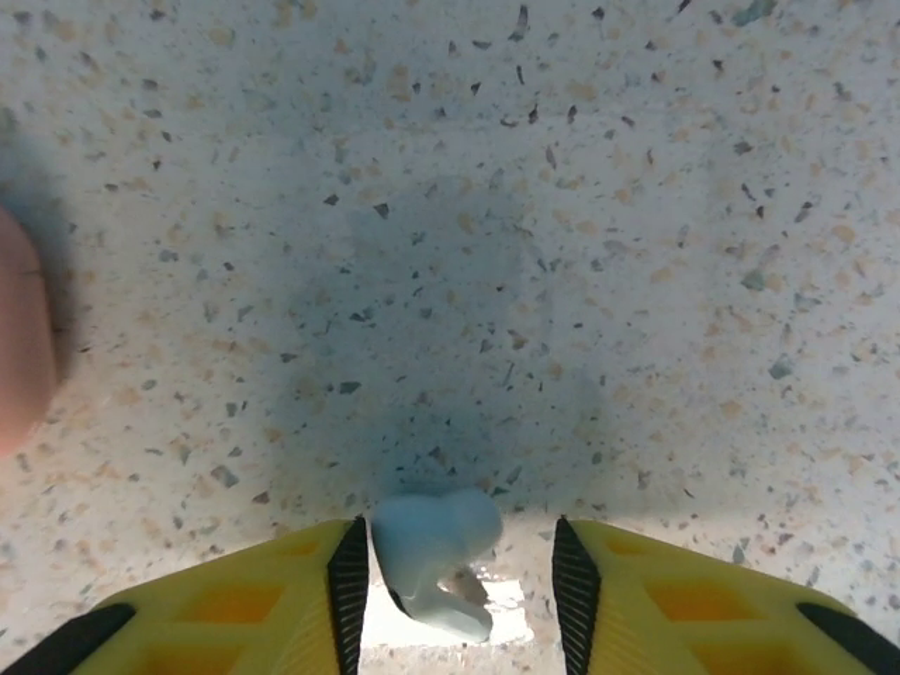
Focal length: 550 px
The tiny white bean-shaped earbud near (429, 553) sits 8 mm from the gripper's fingertips.
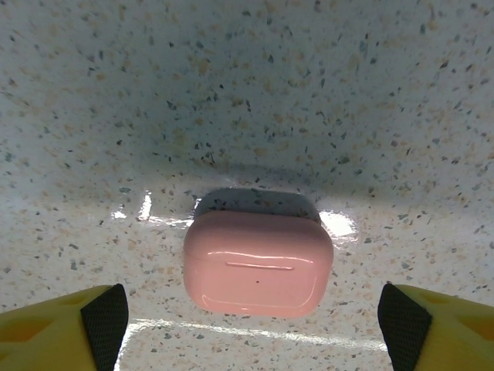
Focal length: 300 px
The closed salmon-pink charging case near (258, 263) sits 23 mm from the gripper's fingertips.
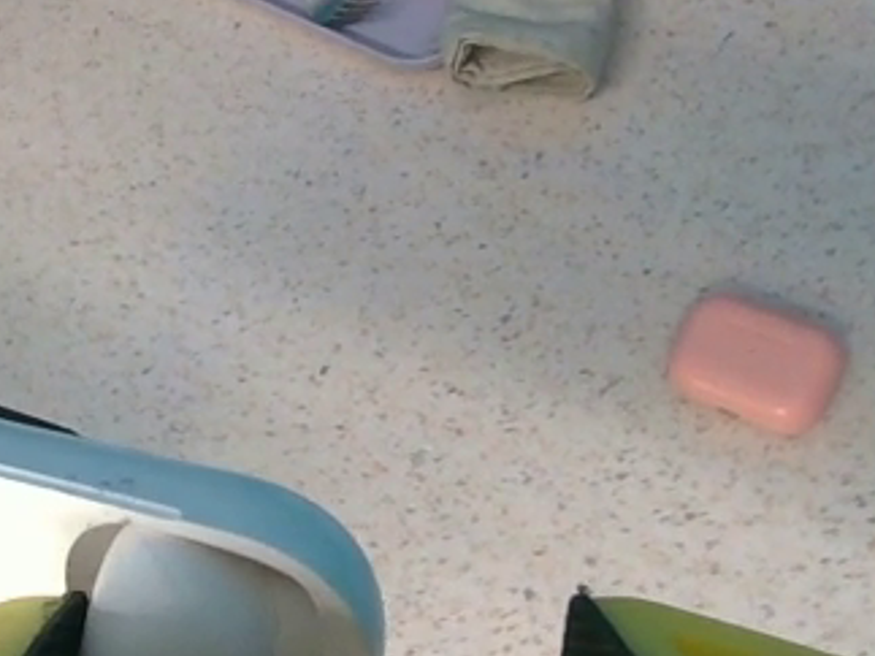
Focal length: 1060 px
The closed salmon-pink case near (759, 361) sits 345 mm from the gripper's fingertips.
